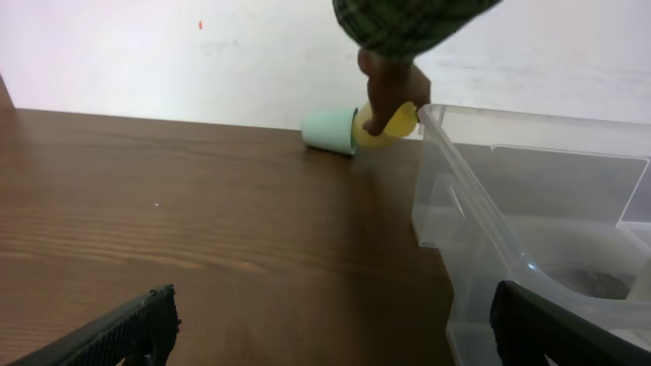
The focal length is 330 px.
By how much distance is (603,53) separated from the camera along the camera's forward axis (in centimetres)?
52.6

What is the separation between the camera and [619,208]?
41.6cm

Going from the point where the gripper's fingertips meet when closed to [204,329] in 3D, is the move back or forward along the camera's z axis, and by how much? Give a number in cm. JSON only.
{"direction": "forward", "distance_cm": 16.6}

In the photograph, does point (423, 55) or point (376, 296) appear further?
point (423, 55)

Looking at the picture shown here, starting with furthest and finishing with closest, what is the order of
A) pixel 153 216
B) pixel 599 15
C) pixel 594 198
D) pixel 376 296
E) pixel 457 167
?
pixel 599 15 → pixel 594 198 → pixel 153 216 → pixel 376 296 → pixel 457 167

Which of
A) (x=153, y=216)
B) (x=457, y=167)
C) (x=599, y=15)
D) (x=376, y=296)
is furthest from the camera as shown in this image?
(x=599, y=15)

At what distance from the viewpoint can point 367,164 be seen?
51.8 cm

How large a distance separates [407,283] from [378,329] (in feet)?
0.20

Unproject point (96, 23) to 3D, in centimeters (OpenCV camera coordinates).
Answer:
(-36.8, -25.4, 51.8)

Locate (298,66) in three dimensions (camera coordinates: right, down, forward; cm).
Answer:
(-4.9, -19.4, 54.5)

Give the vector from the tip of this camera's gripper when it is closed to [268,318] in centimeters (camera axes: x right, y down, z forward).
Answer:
(-4.9, 7.9, 17.9)

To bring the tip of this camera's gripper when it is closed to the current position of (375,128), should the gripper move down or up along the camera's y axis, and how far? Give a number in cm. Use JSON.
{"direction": "up", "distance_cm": 10.6}

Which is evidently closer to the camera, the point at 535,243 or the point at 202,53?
the point at 535,243

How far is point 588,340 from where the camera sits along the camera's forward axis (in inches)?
2.53

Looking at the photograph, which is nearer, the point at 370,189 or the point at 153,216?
the point at 153,216

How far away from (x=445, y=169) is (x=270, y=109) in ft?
1.20

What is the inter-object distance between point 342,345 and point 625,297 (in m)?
0.29

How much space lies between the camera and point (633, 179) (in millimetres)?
395

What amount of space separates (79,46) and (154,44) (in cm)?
12.5

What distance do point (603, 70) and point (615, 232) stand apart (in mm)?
296

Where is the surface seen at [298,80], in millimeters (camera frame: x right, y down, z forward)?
(-50, -174, 557)

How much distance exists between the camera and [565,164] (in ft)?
1.26

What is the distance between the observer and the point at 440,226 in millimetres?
342

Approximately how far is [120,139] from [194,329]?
389mm

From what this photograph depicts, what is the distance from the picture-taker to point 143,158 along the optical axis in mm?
479

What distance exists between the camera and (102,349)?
0.07 meters

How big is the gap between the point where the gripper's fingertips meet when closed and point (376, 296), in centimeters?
22.4
